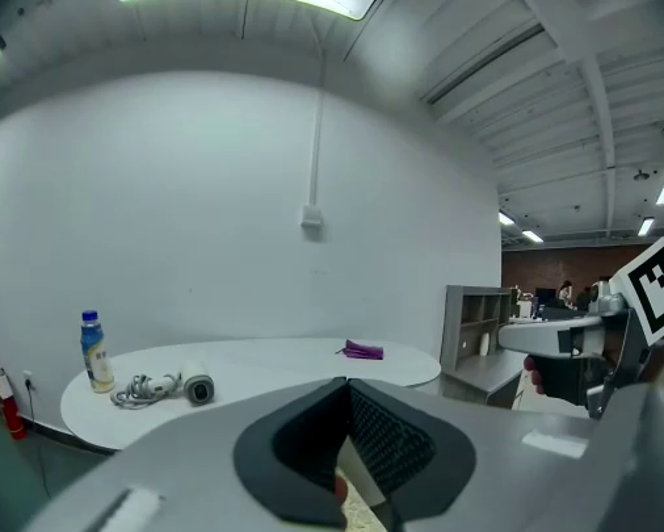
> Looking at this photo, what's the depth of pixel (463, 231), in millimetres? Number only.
1426
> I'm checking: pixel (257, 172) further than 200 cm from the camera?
No
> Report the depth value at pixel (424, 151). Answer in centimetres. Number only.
132.6
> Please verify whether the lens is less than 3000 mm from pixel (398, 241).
Yes
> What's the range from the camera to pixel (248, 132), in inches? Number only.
35.1
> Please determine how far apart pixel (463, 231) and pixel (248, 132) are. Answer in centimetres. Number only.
164.4
